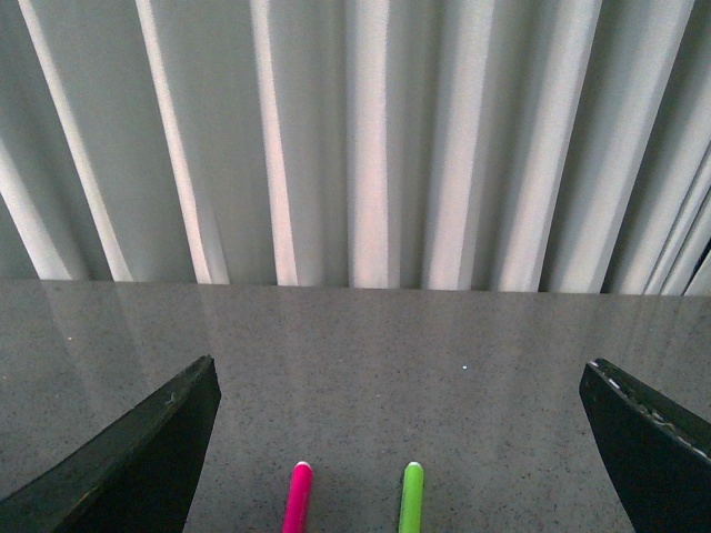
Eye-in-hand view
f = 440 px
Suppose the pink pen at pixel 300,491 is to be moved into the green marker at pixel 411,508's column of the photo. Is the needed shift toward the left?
no

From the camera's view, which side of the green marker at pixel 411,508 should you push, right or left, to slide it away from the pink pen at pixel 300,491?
left

